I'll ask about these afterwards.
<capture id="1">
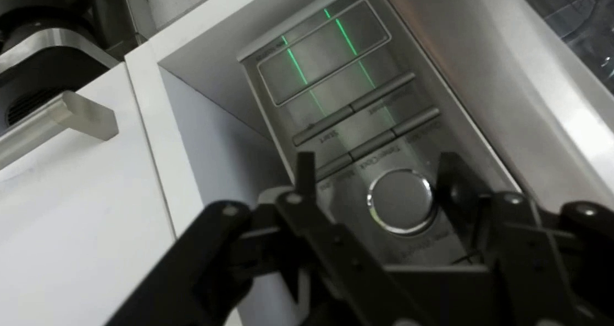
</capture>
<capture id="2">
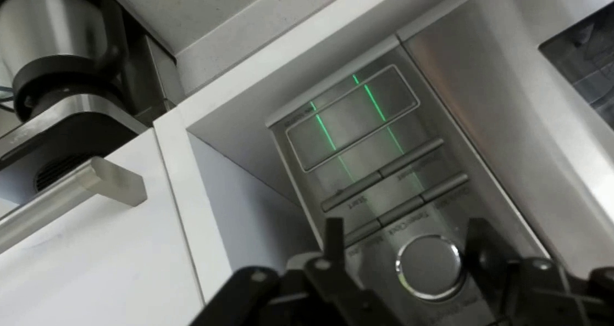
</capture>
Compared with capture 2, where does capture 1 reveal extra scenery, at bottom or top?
bottom
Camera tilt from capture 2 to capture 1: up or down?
down
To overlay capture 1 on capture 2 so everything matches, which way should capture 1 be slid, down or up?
down
